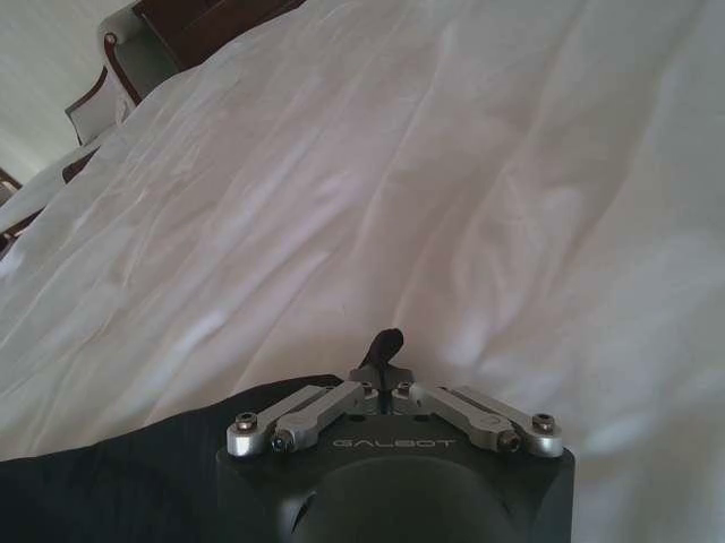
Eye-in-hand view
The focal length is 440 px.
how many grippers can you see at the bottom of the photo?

there's one gripper.

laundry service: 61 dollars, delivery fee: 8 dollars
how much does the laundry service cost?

the laundry service costs 61 dollars.

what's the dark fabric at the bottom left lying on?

the white bedding

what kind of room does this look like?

it looks like a bedroom, with a big bed covered in white bedding.

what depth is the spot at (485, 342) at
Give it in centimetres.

21.9

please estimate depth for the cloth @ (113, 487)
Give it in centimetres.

25.9

